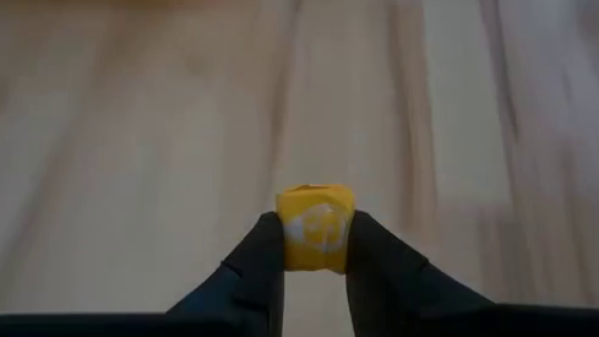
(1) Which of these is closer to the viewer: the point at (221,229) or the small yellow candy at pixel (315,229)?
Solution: the small yellow candy at pixel (315,229)
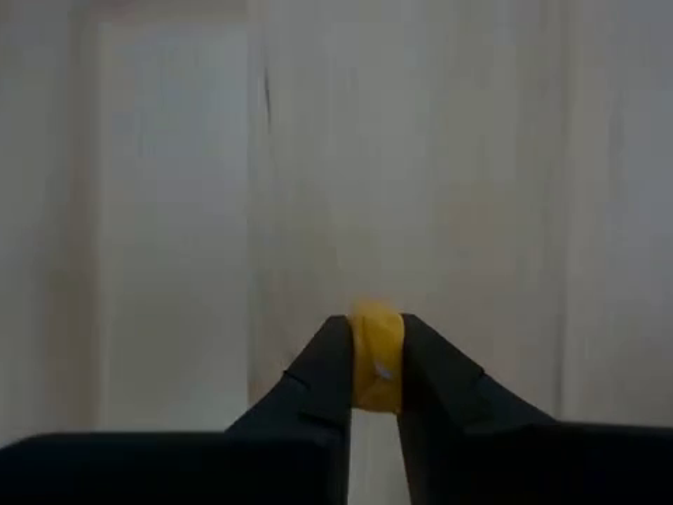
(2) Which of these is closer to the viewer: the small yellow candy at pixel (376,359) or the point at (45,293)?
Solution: the small yellow candy at pixel (376,359)
